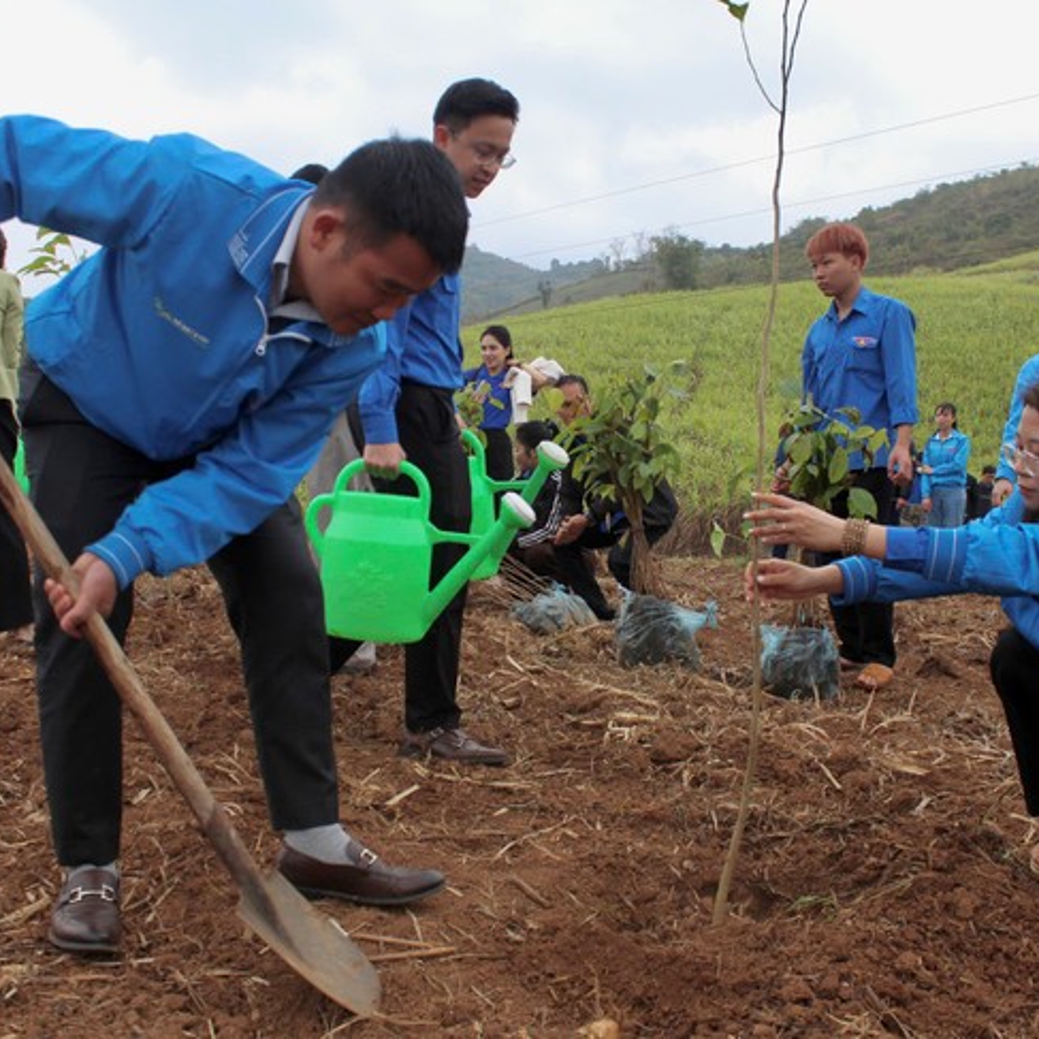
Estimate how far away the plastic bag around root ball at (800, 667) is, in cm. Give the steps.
Opposite edges: (759, 662), (840, 662)
True size ≈ 27.6 cm
Apparent size = 840 - 759 = 81 px
Focal length ≈ 1140 px
Depth = focal length * true size / apparent size = 1140 * 27.6 / 81 = 388.4 cm
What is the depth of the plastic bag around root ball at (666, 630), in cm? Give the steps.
Opposite edges: (614, 623), (717, 622)
True size ≈ 38.5 cm
Apparent size = sqrt((717 - 614)^2 + (623 - 622)^2) = 103 px
Depth = focal length * true size / apparent size = 1140 * 38.5 / 103 = 426.1 cm
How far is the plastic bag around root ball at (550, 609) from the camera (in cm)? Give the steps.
Opposite edges: (515, 619), (584, 601)
True size ≈ 31.5 cm
Apparent size = sqrt((584 - 515)^2 + (619 - 601)^2) = 71 px
Depth = focal length * true size / apparent size = 1140 * 31.5 / 71 = 505.8 cm
